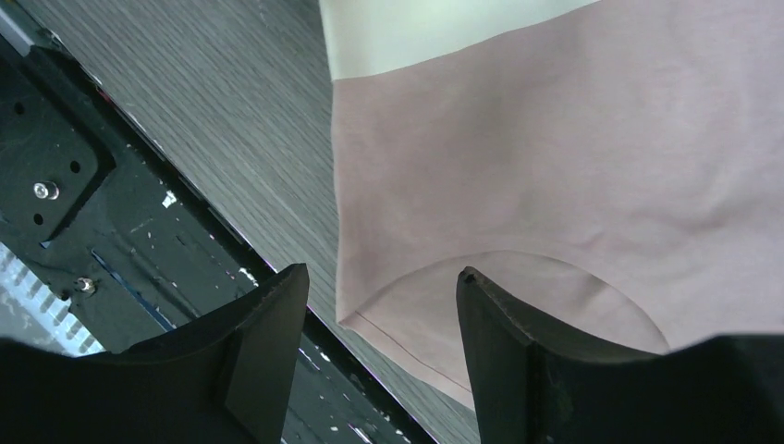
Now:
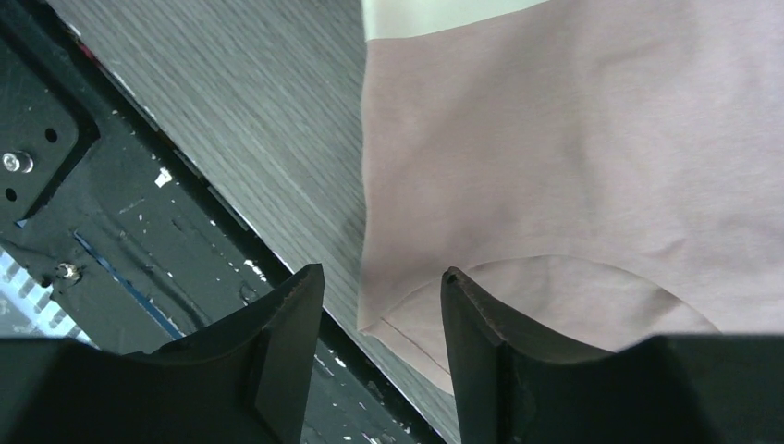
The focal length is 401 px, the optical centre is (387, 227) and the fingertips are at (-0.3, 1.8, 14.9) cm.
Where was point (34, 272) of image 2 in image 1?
[55, 287]
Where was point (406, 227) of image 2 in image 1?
[373, 231]
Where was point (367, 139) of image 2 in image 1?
[336, 160]
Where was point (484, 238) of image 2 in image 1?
[440, 238]
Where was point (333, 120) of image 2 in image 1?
[311, 145]
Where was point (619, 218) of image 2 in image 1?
[549, 216]
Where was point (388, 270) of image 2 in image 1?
[360, 269]
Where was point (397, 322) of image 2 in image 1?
[372, 317]
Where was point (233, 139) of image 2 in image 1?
[228, 164]
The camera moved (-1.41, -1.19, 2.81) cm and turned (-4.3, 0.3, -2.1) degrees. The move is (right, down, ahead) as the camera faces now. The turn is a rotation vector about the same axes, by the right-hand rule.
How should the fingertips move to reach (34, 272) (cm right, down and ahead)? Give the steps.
In image 1: (55, 287)
Lens distortion: small
With the camera's turn undone = (55, 287) rotated by (4.3, -0.3, 2.1) degrees = (52, 245)
Disparity in y = 245 - 272 = -27 px
Pixels from centre = 245 - 227 = 18 px
Depth = (focal length * move down - pixels from centre * move ahead) / disparity = (401 * (-1.19) - 18 * 2.81) / (-27) = (-477.19 - 50.58) / (-27) = -527.77 / (-27) = 19.5 cm
Right of the camera: about -17.4 cm
Down from the camera: about 2.2 cm
Offset = (right, down, depth) - fingertips = (-17.4, 2.2, 19.5) - (-0.3, 1.8, 14.9) = (-17.1, 0.4, 4.6) cm
Between the fingers? no
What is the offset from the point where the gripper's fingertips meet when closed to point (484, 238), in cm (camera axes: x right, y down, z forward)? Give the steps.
In image 1: (440, 238)
Lens distortion: small
With the camera's turn undone = (440, 238) rotated by (4.3, -0.3, 2.1) degrees = (438, 210)
Disparity in x = 438 - 484 = -46 px
Pixels from centre = 438 - 387 = 51 px
Depth = (focal length * move right - pixels from centre * move ahead) / disparity = (401 * (-1.41) - 51 * 2.81) / (-46) = (-565.41 - 143.31) / (-46) = -708.72 / (-46) = 15.4 cm
Right of the camera = (x - centre x) * depth / focal length = (484 - 387) * 15.4 / 401 = 3.7 cm
Down from the camera = (y - centre y) * depth / focal length = (238 - 227) * 15.4 / 401 = 0.4 cm
Offset = (right, down, depth) - fingertips = (3.7, 0.4, 15.4) - (-0.3, 1.8, 14.9) = (4.0, -1.4, 0.5) cm
Between the fingers? maybe
